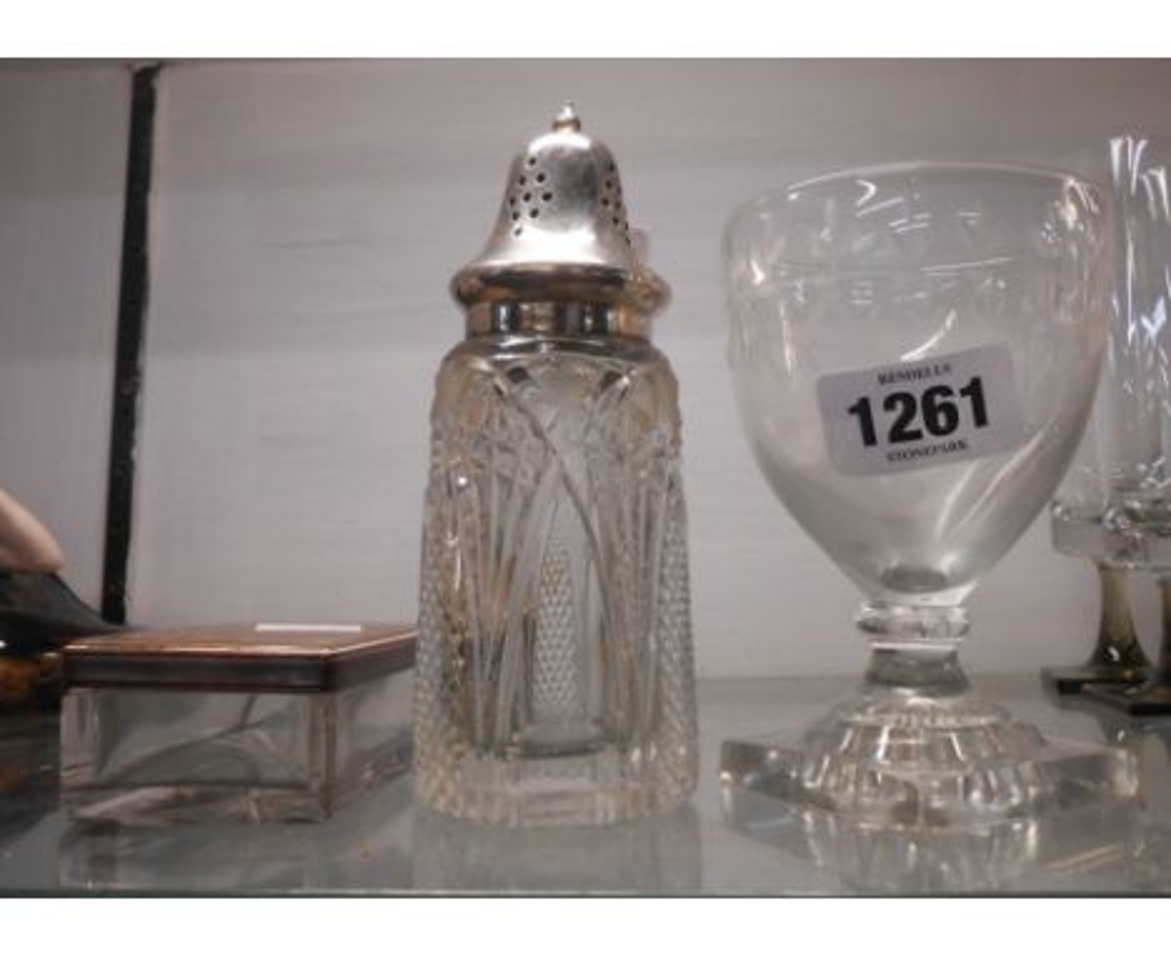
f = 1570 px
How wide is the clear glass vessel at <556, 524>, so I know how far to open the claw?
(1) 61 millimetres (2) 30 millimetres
1
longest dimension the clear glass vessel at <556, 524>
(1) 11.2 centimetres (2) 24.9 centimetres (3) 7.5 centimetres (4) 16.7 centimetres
4
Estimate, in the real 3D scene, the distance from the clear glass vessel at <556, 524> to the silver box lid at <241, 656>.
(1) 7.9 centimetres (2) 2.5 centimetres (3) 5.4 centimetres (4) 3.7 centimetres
1
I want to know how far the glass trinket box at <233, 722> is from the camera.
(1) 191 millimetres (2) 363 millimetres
2
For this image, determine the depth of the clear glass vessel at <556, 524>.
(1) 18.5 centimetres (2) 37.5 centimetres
2
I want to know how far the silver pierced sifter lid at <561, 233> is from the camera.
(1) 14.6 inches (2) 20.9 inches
1
